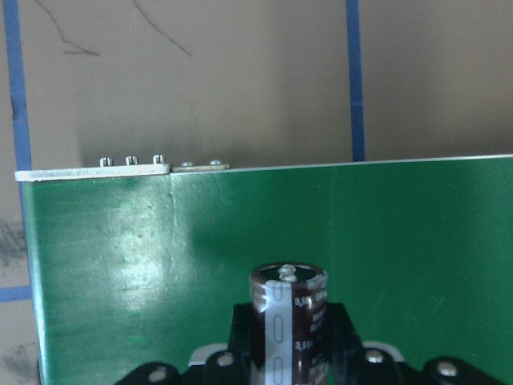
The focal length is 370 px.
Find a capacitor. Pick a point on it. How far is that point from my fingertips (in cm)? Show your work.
Where the fingertips would meet: pixel (287, 327), depth ≈ 16.0 cm
Capacitor: pixel (287, 289), depth ≈ 13.1 cm
Ahead = object depth − fingertip depth = 13.1 − 16.0 = -2.9 cm
Right of the fingertips ≈ -0.2 cm
Down from the fingertips ≈ -2.4 cm
Distance = √(ahead² + right² + down²) = √((-2.9)² + (-0.2)² + (-2.4)²) = 3.8 cm
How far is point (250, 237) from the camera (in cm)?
20.8
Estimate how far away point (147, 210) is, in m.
0.201
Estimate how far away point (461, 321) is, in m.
0.223
